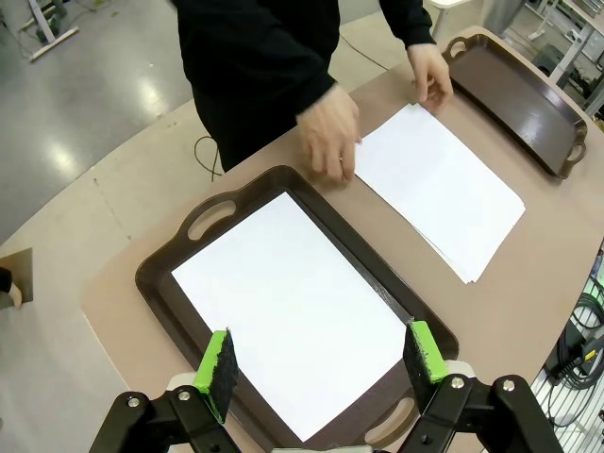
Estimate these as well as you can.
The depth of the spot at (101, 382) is 1.17 meters.
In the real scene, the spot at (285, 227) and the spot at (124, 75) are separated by 1.94 meters, point to point.
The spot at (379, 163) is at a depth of 0.56 meters.
